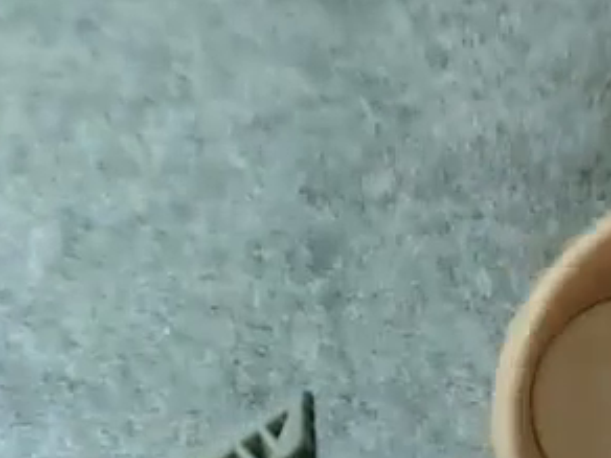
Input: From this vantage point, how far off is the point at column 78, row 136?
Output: 27.6 centimetres
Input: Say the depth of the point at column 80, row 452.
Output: 26.1 centimetres
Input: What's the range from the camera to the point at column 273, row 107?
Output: 26.7 centimetres
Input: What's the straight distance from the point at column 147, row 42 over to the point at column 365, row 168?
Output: 7.3 centimetres
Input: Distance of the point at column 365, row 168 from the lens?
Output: 26.0 centimetres
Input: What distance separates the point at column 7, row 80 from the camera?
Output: 28.3 centimetres
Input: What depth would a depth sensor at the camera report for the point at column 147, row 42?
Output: 27.7 centimetres
